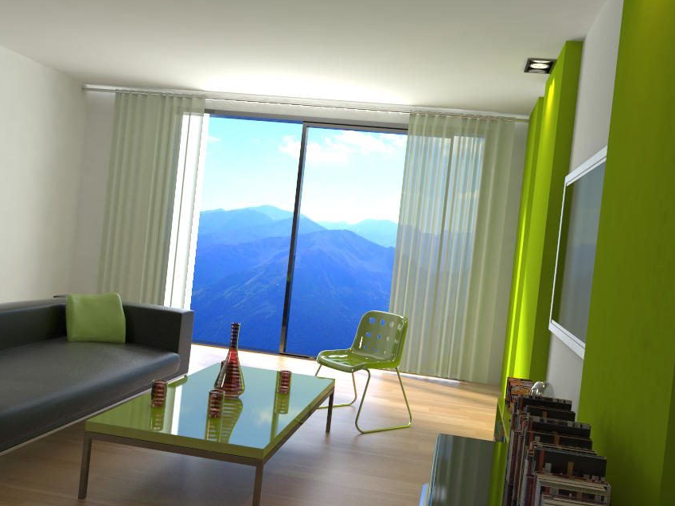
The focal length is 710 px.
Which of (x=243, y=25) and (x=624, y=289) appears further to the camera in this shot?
(x=243, y=25)

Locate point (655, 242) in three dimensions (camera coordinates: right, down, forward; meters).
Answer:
(0.83, -0.03, 1.84)

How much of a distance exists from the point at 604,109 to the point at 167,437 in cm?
252

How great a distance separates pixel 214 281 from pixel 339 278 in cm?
235

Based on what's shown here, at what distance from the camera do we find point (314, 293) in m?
13.5

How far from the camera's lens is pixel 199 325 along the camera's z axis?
13.2 m

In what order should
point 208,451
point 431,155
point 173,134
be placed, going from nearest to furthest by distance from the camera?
point 208,451
point 431,155
point 173,134

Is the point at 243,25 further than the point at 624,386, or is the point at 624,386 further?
the point at 243,25

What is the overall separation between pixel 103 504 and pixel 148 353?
1.72 m

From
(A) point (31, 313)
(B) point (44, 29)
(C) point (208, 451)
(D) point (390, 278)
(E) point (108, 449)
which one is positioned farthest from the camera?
(D) point (390, 278)

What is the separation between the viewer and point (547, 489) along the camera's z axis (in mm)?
1499

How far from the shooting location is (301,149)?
729 cm

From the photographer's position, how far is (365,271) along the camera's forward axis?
13.4 metres

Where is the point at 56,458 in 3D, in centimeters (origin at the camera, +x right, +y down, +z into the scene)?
(-142, 104, 357)

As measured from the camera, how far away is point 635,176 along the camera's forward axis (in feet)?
7.02

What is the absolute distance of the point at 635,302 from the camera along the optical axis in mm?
1974

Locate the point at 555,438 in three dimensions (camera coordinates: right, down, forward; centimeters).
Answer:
(58, 49, 187)

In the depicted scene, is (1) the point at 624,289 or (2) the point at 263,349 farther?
(2) the point at 263,349

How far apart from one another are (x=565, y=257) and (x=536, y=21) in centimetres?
139

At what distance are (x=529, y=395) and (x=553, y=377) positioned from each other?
199 centimetres

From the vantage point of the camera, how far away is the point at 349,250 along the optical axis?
13420 millimetres

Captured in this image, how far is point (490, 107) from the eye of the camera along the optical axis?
21.7 feet

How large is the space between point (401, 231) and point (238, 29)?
2790 mm
